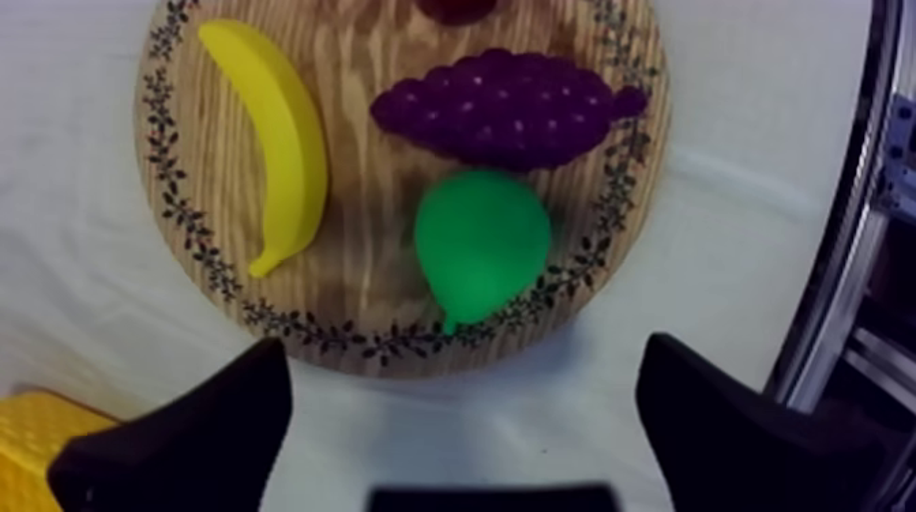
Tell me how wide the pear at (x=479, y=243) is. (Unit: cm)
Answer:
Somewhere near 6.9 centimetres.
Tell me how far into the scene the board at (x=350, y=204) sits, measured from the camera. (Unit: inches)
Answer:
Maybe 12.4 inches.
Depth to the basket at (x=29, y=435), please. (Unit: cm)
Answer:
28.4 centimetres.
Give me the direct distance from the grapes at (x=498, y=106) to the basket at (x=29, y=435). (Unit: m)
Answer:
approx 0.403 metres
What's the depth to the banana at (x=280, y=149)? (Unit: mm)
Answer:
Roughly 267 millimetres from the viewpoint.
